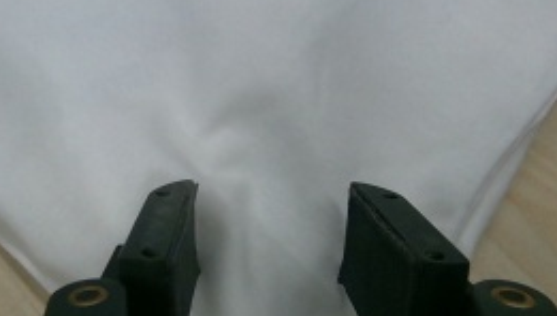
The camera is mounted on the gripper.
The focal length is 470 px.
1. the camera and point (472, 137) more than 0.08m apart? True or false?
True
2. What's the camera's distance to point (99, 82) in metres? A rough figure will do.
About 0.14m
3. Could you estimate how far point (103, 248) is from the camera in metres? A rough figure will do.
About 0.11m
